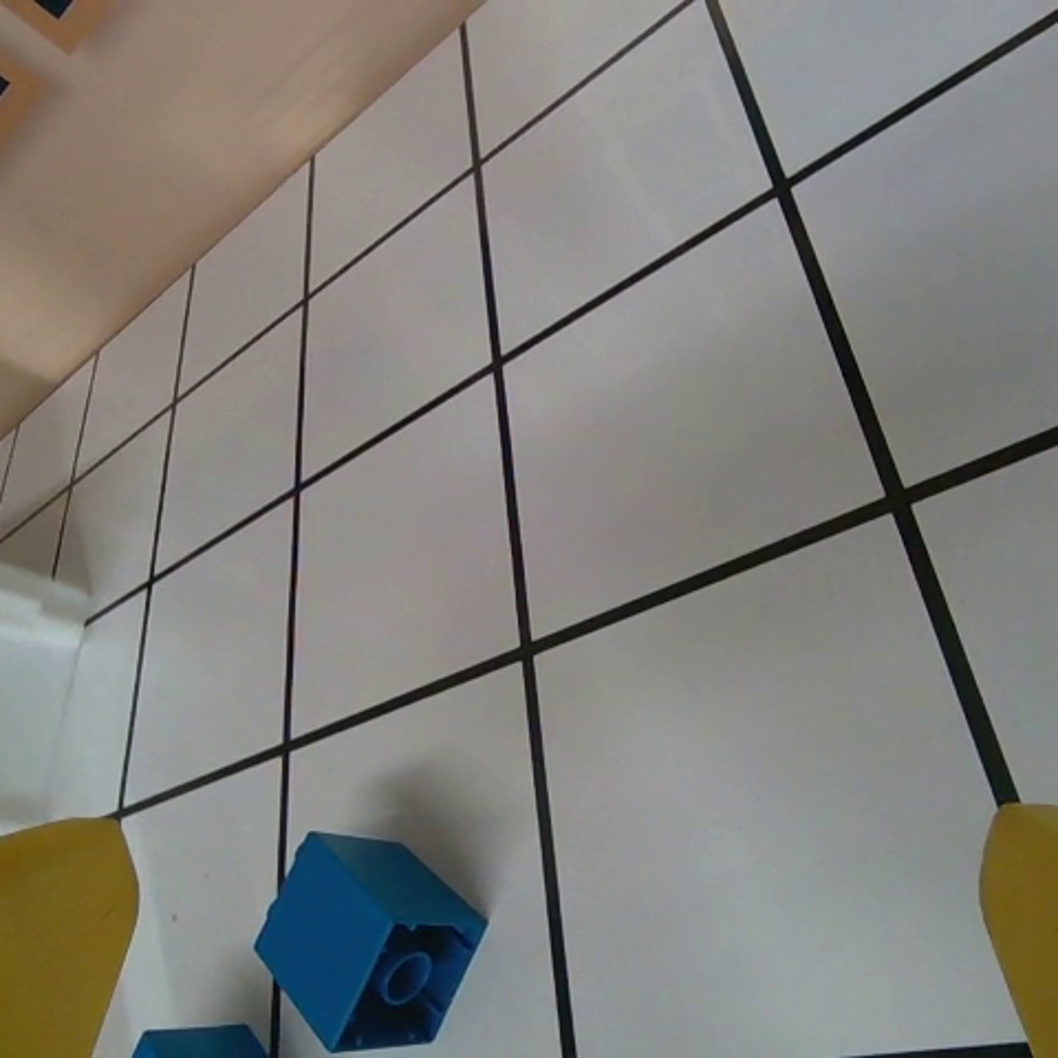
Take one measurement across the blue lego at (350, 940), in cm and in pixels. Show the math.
Physical size ≈ 5.0 cm
Opposite edges: (274, 903), (456, 991)
Apparent size = √((456 - 274)² + (991 - 903)²) = 202 px
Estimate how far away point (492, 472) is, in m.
0.265
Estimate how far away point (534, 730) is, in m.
0.221
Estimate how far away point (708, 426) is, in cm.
22.0
